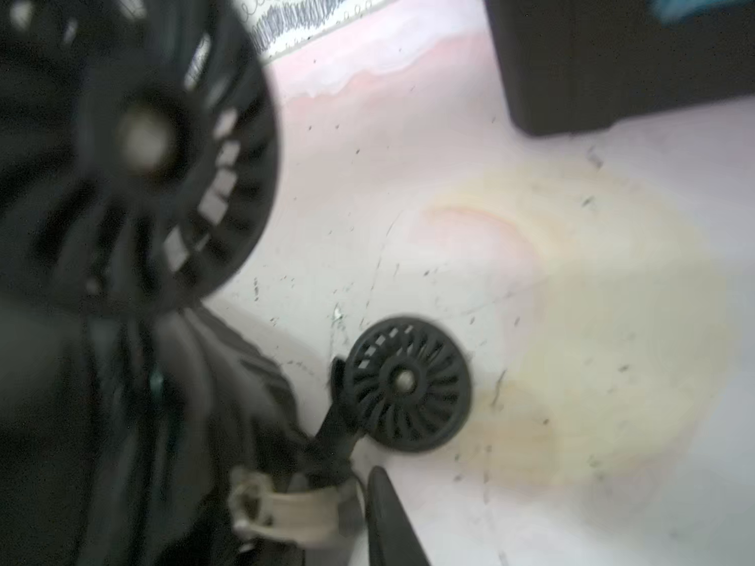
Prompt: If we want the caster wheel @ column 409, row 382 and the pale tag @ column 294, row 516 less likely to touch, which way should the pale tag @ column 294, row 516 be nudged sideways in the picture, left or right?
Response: left

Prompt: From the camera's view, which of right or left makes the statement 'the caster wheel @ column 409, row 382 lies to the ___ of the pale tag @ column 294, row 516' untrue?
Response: left

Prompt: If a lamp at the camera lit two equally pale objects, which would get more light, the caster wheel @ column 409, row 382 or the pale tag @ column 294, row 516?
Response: the pale tag

